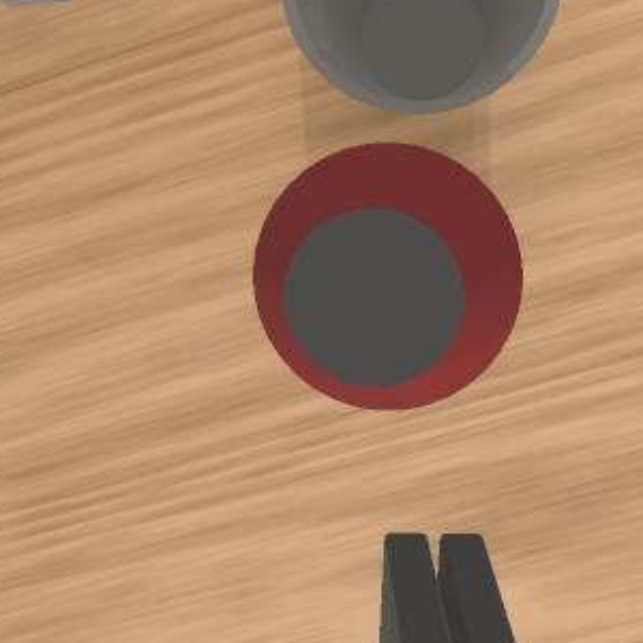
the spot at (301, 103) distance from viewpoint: 35.2 centimetres
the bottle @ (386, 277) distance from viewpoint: 17.8 centimetres
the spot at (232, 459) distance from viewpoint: 36.7 centimetres
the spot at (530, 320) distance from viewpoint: 35.2 centimetres
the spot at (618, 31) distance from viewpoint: 34.0 centimetres
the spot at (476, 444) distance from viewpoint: 35.8 centimetres
